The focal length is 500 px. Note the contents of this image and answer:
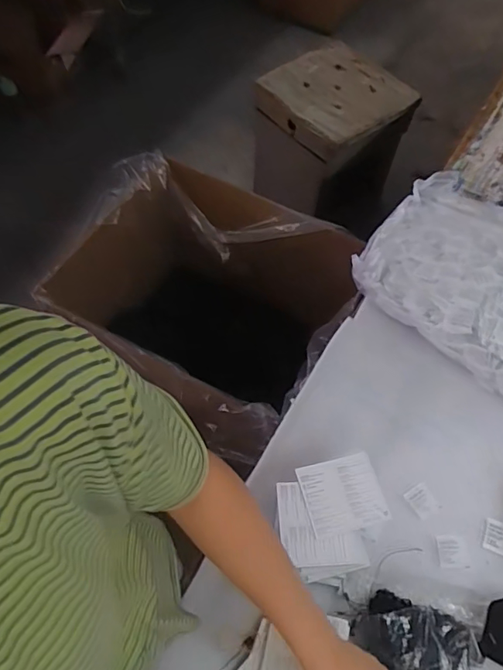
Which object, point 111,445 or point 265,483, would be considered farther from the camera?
point 265,483

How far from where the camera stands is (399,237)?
903 millimetres

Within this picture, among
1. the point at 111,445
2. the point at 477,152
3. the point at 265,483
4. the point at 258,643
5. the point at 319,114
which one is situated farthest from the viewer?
the point at 319,114

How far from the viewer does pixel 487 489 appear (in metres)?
0.720

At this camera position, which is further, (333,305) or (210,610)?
(333,305)

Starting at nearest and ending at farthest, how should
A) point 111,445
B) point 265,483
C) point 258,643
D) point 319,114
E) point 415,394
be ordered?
point 111,445
point 258,643
point 265,483
point 415,394
point 319,114

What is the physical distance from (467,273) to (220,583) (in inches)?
22.92

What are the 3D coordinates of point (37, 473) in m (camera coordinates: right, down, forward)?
(-0.099, 0.064, 0.234)

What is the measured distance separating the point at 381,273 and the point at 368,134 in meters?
0.951

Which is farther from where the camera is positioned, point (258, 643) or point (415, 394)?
point (415, 394)

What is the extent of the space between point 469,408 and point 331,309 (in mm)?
585

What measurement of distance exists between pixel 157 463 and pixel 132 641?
0.216 m

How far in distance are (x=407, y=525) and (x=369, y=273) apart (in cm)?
40.3

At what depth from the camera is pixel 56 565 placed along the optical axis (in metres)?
0.261

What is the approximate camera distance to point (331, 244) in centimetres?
124.3

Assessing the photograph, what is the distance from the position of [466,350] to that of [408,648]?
416 mm

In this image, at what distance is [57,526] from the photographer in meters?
0.261

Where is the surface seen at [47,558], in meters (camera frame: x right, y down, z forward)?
(-0.103, 0.113, 0.255)

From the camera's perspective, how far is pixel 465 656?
1.819 ft

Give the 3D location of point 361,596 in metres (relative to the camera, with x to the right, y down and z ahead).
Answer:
(0.139, 0.328, 0.634)

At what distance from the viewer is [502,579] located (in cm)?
66.1

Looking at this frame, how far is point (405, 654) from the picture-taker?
22.49 inches

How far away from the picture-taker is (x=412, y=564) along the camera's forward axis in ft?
2.181
